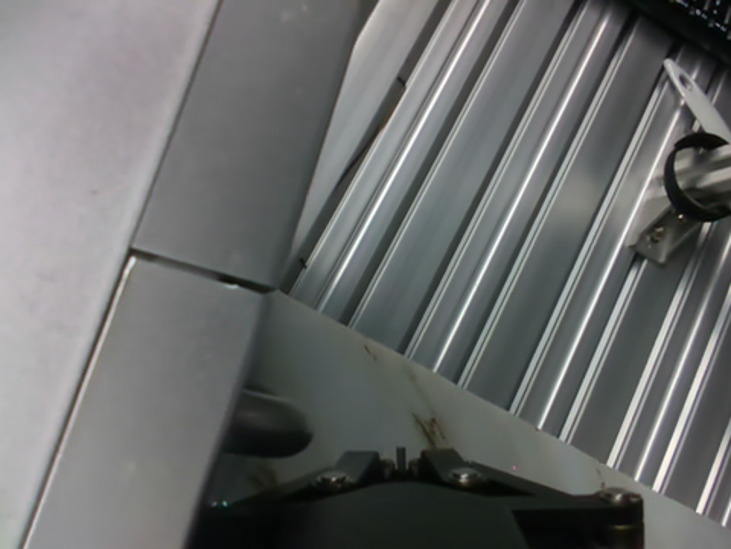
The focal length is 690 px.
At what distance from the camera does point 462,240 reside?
0.428m

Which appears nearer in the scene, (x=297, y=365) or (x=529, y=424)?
(x=297, y=365)

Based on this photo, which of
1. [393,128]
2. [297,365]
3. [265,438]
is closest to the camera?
[265,438]

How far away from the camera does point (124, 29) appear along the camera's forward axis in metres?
0.118

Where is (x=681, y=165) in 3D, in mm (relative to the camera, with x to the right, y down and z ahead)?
(206, -71, 437)

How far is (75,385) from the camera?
0.368ft

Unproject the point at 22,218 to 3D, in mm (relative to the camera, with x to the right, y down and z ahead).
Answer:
(-54, -9, 112)

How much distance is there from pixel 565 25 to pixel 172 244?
417mm

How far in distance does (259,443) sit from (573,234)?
1.099 feet

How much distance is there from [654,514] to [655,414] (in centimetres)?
6.5

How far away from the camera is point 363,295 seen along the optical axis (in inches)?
16.03

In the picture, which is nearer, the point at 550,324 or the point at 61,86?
the point at 61,86

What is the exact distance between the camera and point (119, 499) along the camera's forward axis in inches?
4.46

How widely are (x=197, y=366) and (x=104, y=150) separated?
0.039m

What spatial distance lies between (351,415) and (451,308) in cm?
8.9

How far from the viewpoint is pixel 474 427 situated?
0.415 metres

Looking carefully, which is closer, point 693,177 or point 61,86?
point 61,86

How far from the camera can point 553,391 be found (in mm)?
436

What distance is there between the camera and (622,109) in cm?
46.8

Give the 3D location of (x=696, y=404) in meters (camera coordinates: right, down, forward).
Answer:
(0.229, 0.090, 0.465)

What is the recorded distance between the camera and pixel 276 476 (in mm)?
381

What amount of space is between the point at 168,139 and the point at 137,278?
2.4 cm

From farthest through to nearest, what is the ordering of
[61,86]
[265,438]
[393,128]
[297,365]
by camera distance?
[393,128] → [297,365] → [265,438] → [61,86]
